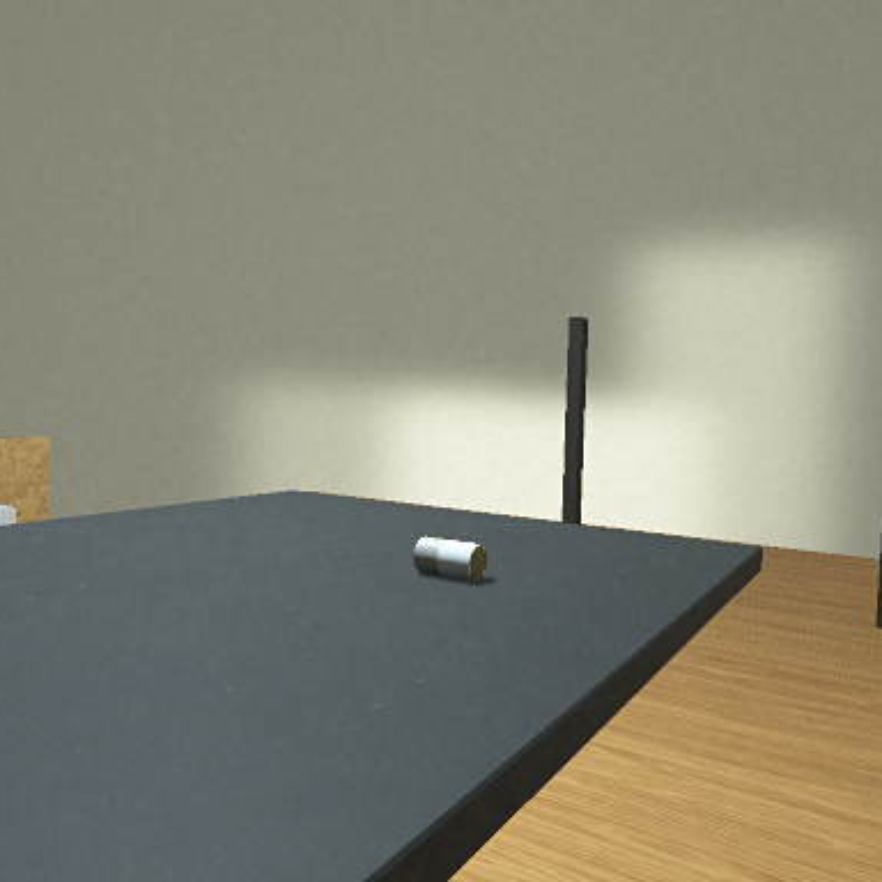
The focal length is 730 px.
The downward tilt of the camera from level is 3 deg.
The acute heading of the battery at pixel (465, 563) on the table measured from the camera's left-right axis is 33 deg.
